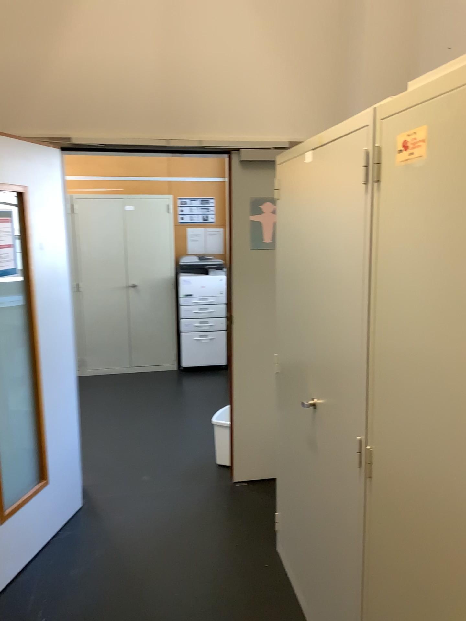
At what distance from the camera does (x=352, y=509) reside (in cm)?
153

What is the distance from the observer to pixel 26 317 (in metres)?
2.44

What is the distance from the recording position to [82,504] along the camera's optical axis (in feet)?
9.66

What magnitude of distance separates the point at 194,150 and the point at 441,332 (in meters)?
2.12

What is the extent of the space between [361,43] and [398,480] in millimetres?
2265

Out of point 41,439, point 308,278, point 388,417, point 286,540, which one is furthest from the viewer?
point 41,439

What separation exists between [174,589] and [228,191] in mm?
2059

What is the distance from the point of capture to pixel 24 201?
7.79 feet

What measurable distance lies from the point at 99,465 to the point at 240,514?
1.07m

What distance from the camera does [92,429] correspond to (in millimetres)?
4016

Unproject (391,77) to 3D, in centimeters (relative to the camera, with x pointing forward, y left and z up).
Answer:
(263, -81, 115)

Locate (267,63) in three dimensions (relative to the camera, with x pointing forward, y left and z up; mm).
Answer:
(2869, -194, 1338)

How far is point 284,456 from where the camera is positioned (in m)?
2.27

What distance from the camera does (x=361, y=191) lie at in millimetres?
1377

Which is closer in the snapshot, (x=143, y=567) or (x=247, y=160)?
(x=143, y=567)

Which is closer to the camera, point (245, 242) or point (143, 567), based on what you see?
point (143, 567)

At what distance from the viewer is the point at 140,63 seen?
9.03ft

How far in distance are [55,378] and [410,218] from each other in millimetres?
2096

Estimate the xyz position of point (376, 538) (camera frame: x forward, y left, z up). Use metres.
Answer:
(1.38, -0.38, -0.63)

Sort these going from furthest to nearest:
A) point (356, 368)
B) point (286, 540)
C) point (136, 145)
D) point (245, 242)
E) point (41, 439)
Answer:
point (245, 242)
point (136, 145)
point (41, 439)
point (286, 540)
point (356, 368)

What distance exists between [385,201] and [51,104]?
2.11 m

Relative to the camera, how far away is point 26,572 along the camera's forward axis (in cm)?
237

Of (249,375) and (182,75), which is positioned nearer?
(182,75)
